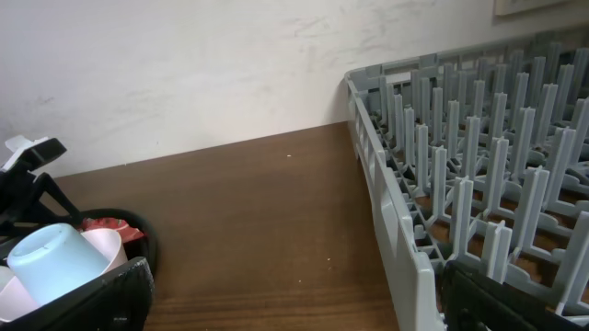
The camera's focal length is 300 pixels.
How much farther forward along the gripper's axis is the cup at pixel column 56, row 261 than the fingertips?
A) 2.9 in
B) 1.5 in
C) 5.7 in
C
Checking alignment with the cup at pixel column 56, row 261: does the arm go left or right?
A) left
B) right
A
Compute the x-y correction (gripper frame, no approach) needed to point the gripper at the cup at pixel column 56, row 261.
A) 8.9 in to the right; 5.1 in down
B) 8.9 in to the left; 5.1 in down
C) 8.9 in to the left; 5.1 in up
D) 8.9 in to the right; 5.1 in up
B
